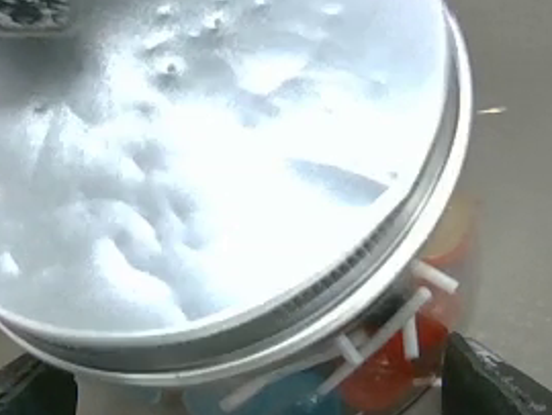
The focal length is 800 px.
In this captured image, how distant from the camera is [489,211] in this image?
0.544 ft

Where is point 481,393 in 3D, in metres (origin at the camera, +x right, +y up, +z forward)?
(0.031, -0.028, 0.121)

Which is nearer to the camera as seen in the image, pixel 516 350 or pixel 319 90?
pixel 319 90

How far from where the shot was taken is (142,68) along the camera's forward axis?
117 millimetres

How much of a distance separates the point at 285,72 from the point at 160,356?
4.1 cm

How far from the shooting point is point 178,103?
112mm

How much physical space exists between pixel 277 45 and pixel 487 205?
0.073m

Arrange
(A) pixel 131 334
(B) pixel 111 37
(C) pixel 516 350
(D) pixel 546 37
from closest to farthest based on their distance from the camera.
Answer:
(A) pixel 131 334 → (B) pixel 111 37 → (C) pixel 516 350 → (D) pixel 546 37

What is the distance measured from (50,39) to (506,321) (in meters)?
0.097

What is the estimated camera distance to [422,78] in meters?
0.103

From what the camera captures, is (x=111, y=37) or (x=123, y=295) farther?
(x=111, y=37)

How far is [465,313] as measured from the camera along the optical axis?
6.19 inches

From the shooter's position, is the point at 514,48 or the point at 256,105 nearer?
the point at 256,105

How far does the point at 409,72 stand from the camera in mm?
104

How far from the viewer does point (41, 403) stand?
0.409 feet

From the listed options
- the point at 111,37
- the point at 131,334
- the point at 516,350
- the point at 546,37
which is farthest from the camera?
the point at 546,37

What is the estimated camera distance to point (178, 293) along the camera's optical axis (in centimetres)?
9.7

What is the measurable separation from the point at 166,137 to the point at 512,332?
0.081 meters

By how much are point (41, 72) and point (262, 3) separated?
0.036 metres

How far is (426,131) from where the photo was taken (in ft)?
0.325

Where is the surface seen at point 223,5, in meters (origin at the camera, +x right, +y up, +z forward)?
(-0.008, 0.029, 0.119)

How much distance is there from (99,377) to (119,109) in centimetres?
3.8

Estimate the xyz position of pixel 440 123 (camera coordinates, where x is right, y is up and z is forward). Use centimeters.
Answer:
(2.0, 1.0, 10.0)
